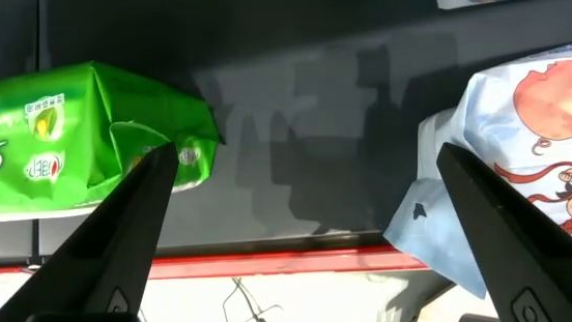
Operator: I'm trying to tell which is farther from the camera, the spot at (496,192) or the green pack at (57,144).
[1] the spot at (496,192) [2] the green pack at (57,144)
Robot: [2] the green pack at (57,144)
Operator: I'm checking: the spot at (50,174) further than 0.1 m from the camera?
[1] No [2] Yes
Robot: [2] Yes
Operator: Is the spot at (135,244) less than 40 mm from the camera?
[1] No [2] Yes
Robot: [1] No
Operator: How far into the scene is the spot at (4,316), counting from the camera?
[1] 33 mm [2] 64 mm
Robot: [2] 64 mm
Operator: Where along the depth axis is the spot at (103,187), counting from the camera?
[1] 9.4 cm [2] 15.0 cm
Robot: [2] 15.0 cm
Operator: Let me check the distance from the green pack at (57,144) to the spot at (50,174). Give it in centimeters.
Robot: 1.4 cm.
